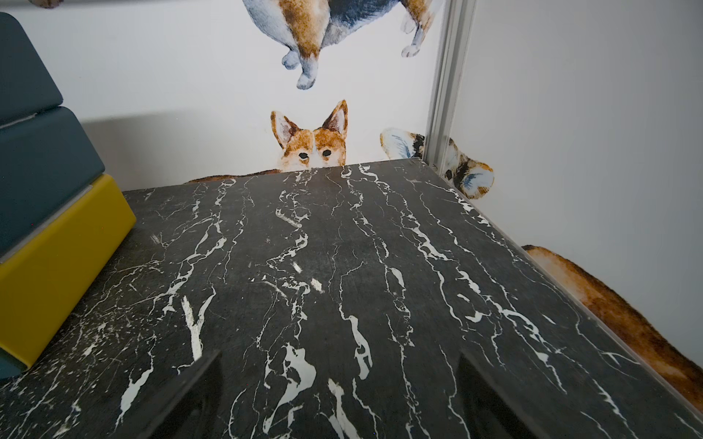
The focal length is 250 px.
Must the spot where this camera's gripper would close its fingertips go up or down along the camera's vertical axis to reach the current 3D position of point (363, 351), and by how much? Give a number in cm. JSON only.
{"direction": "down", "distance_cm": 4.8}

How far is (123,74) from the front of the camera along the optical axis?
385 mm

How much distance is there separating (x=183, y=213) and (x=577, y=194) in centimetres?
51.0

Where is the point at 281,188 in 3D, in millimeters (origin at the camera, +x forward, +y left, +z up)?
(418, 102, 53)

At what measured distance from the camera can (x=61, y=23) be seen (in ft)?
1.14

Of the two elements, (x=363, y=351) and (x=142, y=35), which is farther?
(x=142, y=35)

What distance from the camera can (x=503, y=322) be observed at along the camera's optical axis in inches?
8.55

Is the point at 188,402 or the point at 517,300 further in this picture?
the point at 517,300

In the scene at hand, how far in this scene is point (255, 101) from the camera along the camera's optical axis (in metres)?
0.43

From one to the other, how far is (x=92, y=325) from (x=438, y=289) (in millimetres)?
334

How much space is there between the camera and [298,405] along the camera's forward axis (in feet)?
0.57

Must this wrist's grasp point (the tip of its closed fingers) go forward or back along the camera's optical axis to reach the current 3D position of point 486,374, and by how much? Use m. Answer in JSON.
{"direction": "back", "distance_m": 0.023}

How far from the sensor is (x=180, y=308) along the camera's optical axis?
242mm

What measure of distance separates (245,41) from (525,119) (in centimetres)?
42.7

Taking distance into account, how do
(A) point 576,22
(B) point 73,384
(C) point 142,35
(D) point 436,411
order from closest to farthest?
(D) point 436,411 → (B) point 73,384 → (A) point 576,22 → (C) point 142,35

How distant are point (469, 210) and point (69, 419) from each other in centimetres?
43.4

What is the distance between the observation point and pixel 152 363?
0.664 feet

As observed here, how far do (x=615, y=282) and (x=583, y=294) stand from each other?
0.03m

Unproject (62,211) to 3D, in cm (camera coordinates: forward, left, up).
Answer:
(24.6, 27.9, 1.1)

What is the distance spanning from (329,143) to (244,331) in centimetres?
36.4

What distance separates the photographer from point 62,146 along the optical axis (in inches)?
9.92

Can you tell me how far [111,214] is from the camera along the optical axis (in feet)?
1.00

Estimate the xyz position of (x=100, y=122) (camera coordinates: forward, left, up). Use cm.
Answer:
(41.1, 40.2, 15.7)

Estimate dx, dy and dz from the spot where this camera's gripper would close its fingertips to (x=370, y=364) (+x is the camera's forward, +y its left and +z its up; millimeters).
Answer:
(99, -23, -54)

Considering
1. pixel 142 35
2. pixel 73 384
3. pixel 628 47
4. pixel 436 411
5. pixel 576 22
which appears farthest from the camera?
pixel 142 35

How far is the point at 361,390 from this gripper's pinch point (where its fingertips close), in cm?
10.8

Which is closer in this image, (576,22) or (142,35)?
(576,22)
